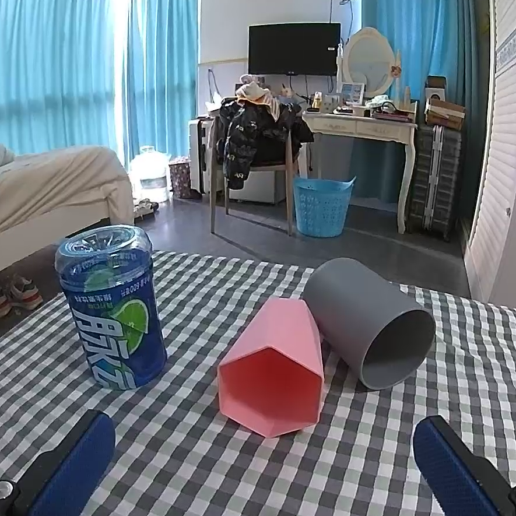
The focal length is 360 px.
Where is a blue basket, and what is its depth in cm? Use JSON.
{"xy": [320, 206], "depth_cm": 193.3}
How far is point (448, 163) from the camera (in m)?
1.84
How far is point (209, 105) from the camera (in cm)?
266.1
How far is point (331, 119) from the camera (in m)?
2.00
